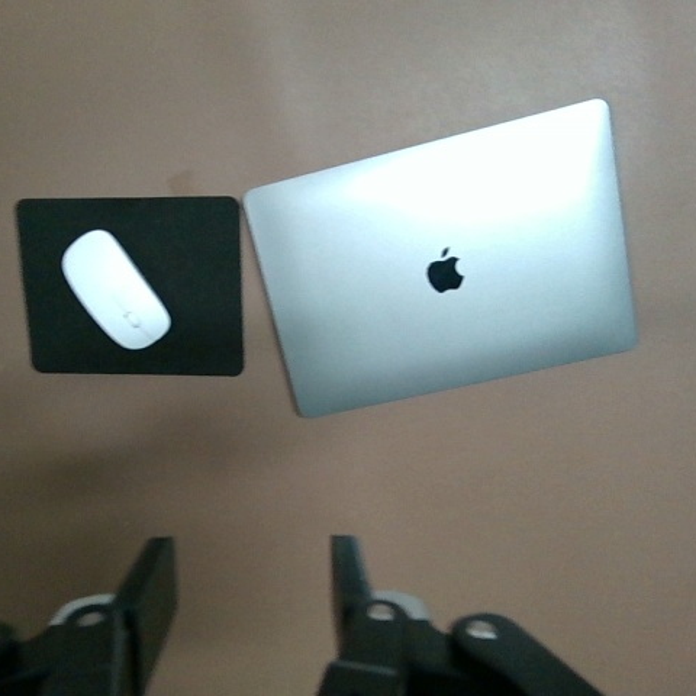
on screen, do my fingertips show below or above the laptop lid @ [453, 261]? below
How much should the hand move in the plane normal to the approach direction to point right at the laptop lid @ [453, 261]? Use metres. 0.150 m to the right / 0.113 m up
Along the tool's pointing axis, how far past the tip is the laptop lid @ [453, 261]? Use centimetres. roughly 32.8 cm
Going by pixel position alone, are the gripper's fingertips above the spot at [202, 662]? yes
